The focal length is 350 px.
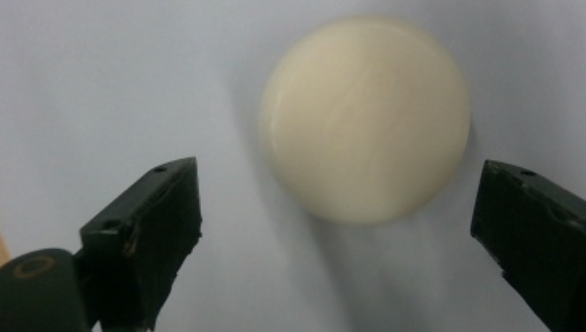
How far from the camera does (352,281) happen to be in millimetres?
149

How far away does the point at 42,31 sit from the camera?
0.144 metres

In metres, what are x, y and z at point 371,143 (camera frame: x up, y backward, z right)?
(0.007, -0.103, 0.023)

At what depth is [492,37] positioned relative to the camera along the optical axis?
13.1cm

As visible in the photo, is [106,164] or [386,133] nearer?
[386,133]

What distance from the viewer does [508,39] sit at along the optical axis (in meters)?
0.131

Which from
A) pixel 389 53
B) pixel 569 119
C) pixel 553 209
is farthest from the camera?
pixel 569 119

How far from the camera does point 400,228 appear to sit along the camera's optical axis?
0.473 ft

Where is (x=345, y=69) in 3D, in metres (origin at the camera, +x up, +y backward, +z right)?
(0.028, -0.102, 0.016)

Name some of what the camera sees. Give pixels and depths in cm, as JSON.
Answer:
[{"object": "soap", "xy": [363, 117], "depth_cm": 10.2}]

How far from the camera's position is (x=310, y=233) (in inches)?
5.81

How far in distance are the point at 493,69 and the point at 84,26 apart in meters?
0.165

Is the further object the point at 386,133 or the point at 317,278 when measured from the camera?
the point at 317,278

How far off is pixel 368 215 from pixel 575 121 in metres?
0.097

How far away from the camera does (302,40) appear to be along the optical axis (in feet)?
0.345

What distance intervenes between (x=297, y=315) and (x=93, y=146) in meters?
0.114

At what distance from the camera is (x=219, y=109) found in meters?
0.143
